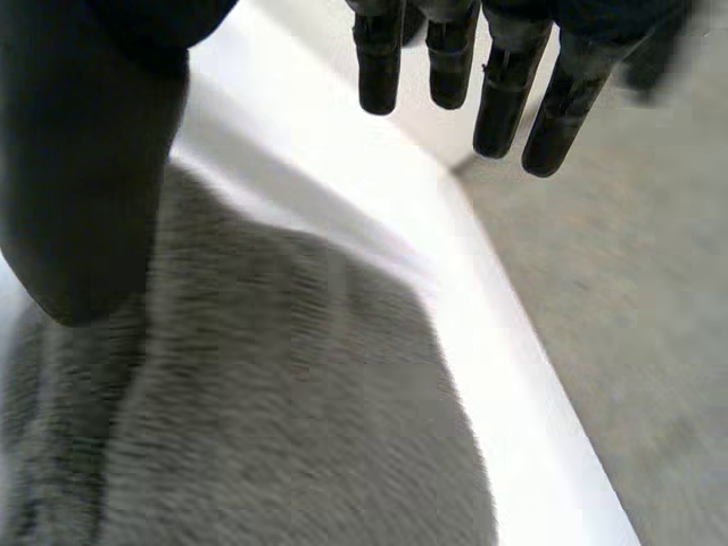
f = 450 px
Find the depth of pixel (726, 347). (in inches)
Around 22.1 inches

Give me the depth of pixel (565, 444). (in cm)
Around 54.5 centimetres

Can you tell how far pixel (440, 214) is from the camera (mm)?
Around 679 millimetres

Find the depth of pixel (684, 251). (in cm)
Around 62.5 centimetres

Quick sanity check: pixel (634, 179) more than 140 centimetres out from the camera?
No

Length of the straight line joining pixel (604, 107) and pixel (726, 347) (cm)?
Around 43.5 centimetres

